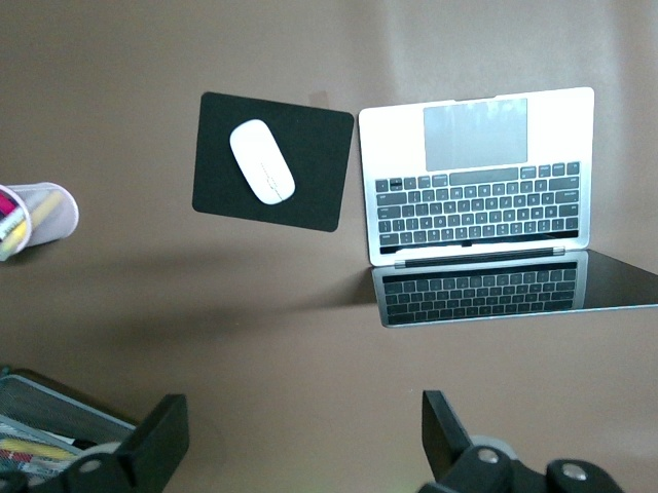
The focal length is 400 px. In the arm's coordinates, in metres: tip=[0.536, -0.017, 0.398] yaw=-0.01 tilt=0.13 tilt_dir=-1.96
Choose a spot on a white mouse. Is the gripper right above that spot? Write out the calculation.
White mouse: pixel (259, 156)
Going straight down, the gripper lands at: (338, 235)
Offset right in the image ~ -0.100 m
Offset up in the image ~ 0.110 m
Image right, in the arm's axes = (cos(yaw), sin(yaw)) = (cos(-0.01), sin(-0.01)) = (1.000, -0.010)
Image up, in the arm's axes = (-sin(yaw), cos(yaw)) = (0.010, 1.000)
Move = offset right * image right + offset up * image up = -0.100 * (1.000, -0.010) + 0.110 * (0.010, 1.000) = (-0.099, 0.111) m
New position = tip + move = (0.536, -0.017) + (-0.099, 0.111) = (0.437, 0.094) m
Distance to move = sqrt((-0.099)**2 + 0.111**2) = 0.149 m
Lined up (within 0.02 m)? 0.149 >= 0.02, so no
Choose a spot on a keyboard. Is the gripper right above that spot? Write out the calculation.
Keyboard: pixel (460, 205)
Going straight down, the gripper lands at: (338, 235)
Offset right in the image ~ 0.166 m
Offset up in the image ~ 0.039 m
Image right, in the arm's axes = (cos(yaw), sin(yaw)) = (cos(-0.01), sin(-0.01)) = (1.000, -0.010)
Image up, in the arm's axes = (-sin(yaw), cos(yaw)) = (0.010, 1.000)
Move = offset right * image right + offset up * image up = 0.166 * (1.000, -0.010) + 0.039 * (0.010, 1.000) = (0.166, 0.037) m
New position = tip + move = (0.536, -0.017) + (0.166, 0.037) = (0.702, 0.020) m
Distance to move = sqrt(0.166**2 + 0.037**2) = 0.170 m
Lined up (within 0.02 m)? 0.170 >= 0.02, so no
